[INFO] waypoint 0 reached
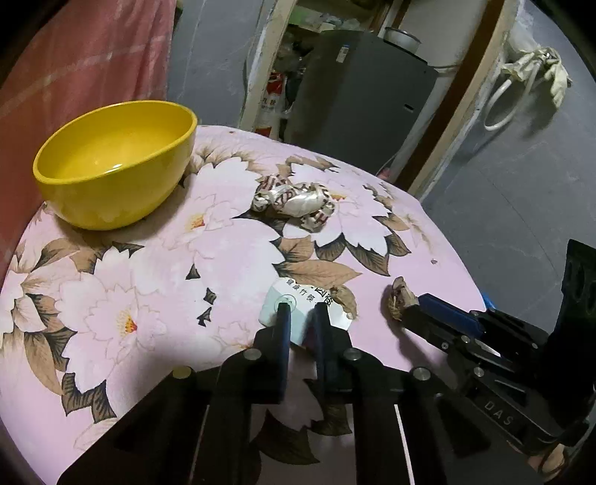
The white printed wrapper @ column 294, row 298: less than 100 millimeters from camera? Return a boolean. false
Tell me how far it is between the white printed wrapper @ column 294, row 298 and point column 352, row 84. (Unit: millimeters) ~979 millimeters
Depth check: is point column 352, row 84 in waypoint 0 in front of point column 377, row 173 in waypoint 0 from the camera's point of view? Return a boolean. true
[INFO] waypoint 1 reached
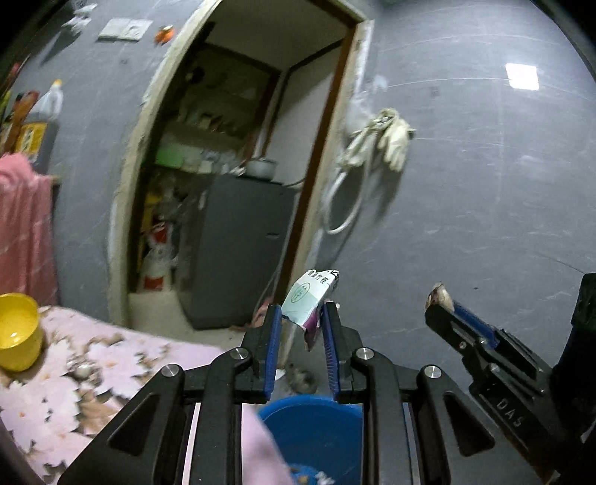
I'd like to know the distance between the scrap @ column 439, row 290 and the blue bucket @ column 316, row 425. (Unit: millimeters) ~457 millimeters
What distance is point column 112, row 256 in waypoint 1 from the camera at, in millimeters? ~515 millimeters
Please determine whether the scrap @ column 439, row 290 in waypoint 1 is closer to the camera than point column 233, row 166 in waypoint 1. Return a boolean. true
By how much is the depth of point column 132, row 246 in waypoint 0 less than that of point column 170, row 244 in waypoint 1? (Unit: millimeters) 1289 millimeters
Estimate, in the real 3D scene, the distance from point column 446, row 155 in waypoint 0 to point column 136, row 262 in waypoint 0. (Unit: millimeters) ~956 millimeters
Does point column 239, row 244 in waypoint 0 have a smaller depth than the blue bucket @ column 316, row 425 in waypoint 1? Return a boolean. true
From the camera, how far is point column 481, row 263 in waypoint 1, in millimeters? ~497 millimeters
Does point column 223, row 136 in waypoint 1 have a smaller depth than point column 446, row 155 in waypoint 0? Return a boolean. false
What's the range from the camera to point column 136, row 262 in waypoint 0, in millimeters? ~122 millimeters
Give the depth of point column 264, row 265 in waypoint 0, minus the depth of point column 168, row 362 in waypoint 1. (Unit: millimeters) -115 millimeters
